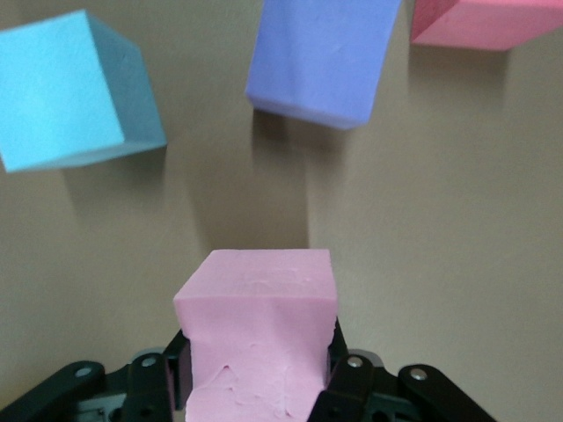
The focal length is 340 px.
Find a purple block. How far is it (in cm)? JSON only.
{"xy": [319, 50], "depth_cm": 15.3}
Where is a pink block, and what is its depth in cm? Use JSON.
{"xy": [257, 309], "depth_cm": 12.3}
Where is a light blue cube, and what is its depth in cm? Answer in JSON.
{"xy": [79, 107], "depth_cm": 15.6}
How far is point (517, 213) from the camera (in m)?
0.228
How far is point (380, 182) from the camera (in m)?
0.224
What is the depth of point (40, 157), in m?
0.160
